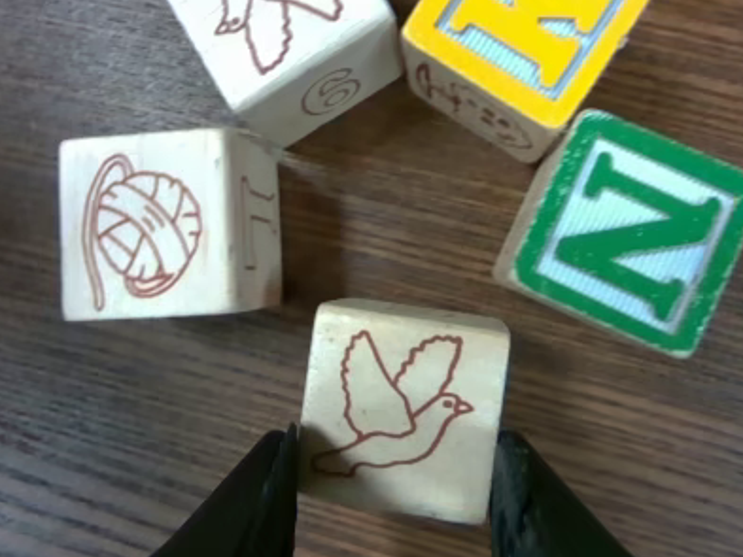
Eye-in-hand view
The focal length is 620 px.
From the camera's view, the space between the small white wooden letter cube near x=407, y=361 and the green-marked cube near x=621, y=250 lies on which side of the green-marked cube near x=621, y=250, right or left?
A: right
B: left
B
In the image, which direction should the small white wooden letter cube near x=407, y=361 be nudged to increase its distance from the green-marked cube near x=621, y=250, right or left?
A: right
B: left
B
